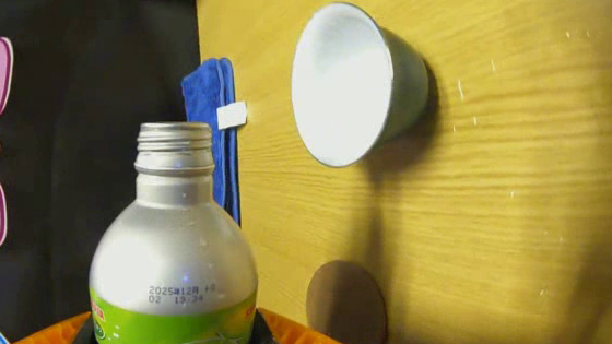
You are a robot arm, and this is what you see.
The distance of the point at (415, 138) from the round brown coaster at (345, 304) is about 13.0 cm.
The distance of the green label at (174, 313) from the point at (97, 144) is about 46.3 cm.
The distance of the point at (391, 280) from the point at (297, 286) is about 11.8 cm.
